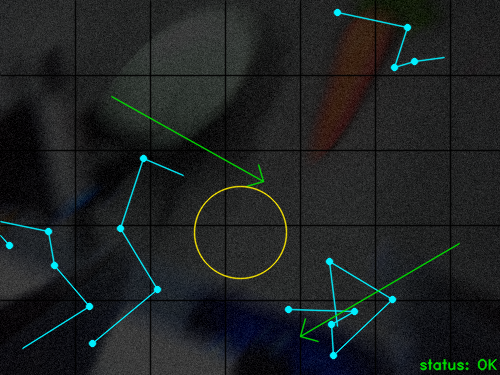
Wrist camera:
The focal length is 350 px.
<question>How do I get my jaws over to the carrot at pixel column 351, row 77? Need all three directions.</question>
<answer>To get to the carrot at pixel column 351, row 77: 8.7 cm right, 4.9 cm up and 21.7 cm forward.</answer>
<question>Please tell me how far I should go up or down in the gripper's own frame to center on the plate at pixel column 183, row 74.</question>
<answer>4.5 cm up in the wrist view.</answer>
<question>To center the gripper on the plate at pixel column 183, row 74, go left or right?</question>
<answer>Left.</answer>
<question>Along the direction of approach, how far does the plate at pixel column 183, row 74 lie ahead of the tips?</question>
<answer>The plate at pixel column 183, row 74: 31.4 cm.</answer>
